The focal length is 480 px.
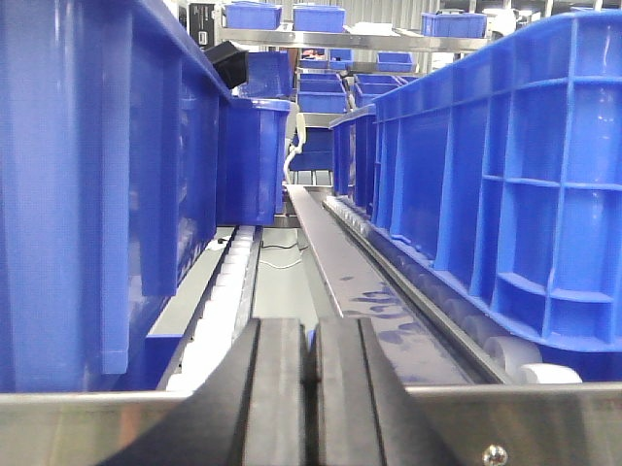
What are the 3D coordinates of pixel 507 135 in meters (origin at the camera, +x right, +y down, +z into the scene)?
(0.109, -0.040, 0.255)

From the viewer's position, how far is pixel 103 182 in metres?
0.178

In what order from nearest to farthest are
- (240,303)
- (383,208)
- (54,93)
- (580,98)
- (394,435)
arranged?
(394,435), (54,93), (580,98), (240,303), (383,208)

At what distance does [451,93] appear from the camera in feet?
1.139

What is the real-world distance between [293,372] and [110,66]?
136 millimetres

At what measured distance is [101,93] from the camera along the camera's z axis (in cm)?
17.3

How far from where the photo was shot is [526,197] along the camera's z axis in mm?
250

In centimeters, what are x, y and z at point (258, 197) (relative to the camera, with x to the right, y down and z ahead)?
(-5.7, -1.8, 63.9)

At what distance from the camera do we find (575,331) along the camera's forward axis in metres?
0.231

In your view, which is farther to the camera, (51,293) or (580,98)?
(580,98)

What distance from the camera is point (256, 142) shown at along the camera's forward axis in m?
0.624

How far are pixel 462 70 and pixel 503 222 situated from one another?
0.392ft

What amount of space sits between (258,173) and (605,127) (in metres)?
0.457

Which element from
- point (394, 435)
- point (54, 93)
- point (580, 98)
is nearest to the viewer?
point (394, 435)

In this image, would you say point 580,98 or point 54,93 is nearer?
point 54,93

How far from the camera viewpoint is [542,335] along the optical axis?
0.763 feet

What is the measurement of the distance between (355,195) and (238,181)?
0.756 feet

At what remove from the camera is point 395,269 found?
0.433 meters

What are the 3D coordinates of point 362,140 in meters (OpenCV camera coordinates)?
(0.090, -0.105, 0.710)

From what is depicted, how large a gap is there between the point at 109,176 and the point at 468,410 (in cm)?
16.2

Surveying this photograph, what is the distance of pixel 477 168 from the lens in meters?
0.307

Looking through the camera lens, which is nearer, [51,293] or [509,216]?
[51,293]

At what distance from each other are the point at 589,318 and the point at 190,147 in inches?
10.53
